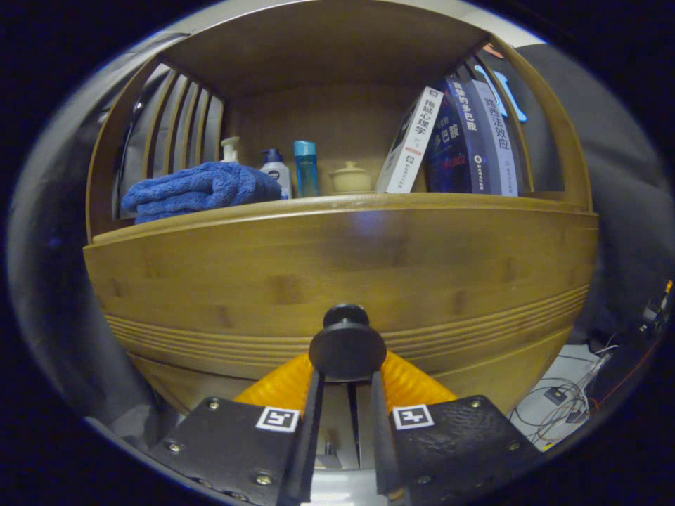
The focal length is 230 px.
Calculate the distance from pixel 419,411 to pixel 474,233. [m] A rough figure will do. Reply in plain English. The straight-line distance between pixel 419,411 and pixel 474,233 is 0.13m.
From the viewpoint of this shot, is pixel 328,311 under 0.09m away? Nope
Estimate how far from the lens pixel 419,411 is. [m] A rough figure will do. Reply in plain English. Pixel 419,411 sits 0.06m from the camera.
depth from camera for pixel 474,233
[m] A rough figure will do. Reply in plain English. Relative to the camera, pixel 474,233 sits at a depth of 0.14m.
